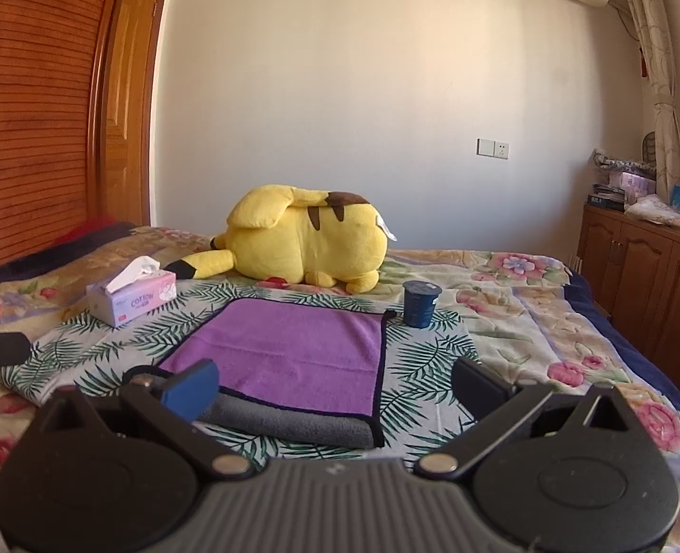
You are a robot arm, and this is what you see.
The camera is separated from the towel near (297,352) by 18 inches.
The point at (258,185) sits 70 inches from the camera.
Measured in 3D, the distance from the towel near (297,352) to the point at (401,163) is 55 inches.
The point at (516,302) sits 29 inches from the camera.
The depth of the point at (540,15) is 49 inches.
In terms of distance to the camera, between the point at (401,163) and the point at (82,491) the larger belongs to the point at (401,163).
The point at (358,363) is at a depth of 18 inches.
